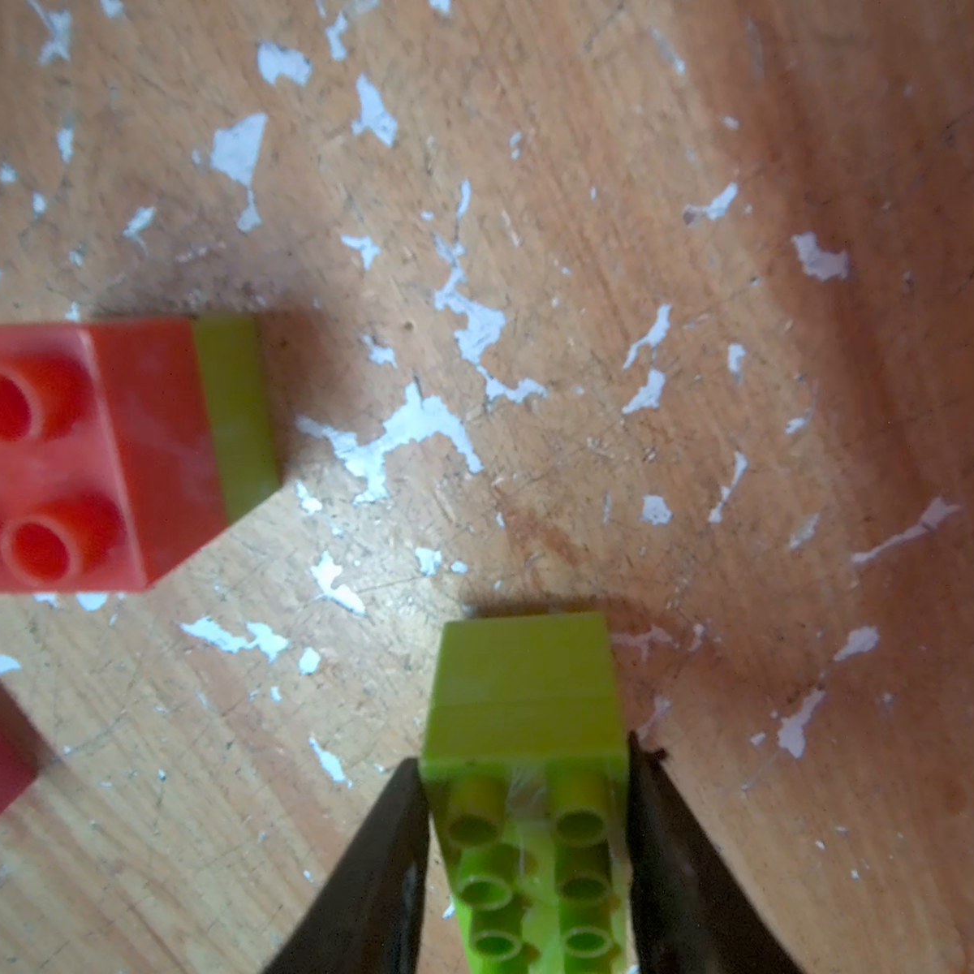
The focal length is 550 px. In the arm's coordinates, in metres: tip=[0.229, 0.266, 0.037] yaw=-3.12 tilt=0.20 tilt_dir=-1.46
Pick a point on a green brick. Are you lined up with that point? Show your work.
Green brick: at (524, 691)
Going straight down, the gripper lands at: (531, 787)
Error right in the picture ≈ -0.002 m
Error up in the picture ≈ 0.017 m
Picture right, in the arm's axes = (cos(yaw), sin(yaw)) = (cos(-3.12), sin(-3.12)) = (-1.000, -0.022)
Picture up, in the arm's axes = (-sin(yaw), cos(yaw)) = (0.022, -1.000)
Move = error right × picture right + error up × picture up = -0.002 × (-1.000, -0.022) + 0.017 × (0.022, -1.000) = (0.002, -0.017) m
Goal = tip + move = (0.229, 0.266) + (0.002, -0.017) = (0.231, 0.249) m
Distance to move = √(0.002² + (-0.017)²) = 0.017 m
Lined up (within 0.02 m)? 0.017 < 0.02, so yes
